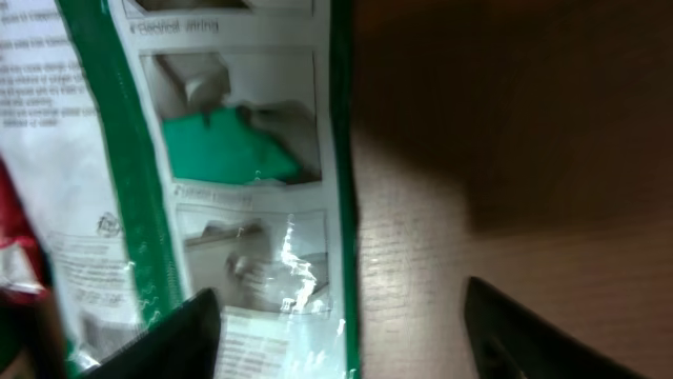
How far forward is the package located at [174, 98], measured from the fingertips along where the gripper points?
Around 1.2 inches.
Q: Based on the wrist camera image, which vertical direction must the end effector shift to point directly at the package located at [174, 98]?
Up.
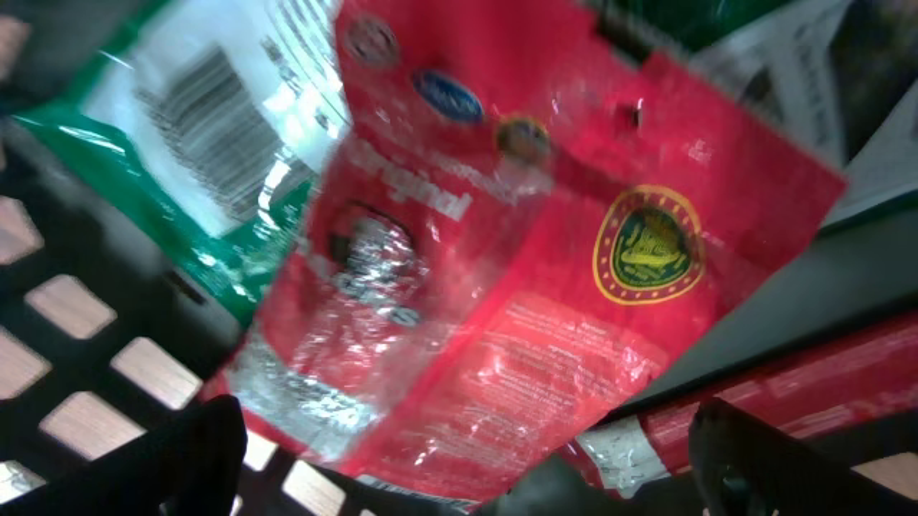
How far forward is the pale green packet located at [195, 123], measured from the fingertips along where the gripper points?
Around 2.0 inches.
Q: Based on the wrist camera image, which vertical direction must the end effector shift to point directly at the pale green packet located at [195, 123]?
Up.
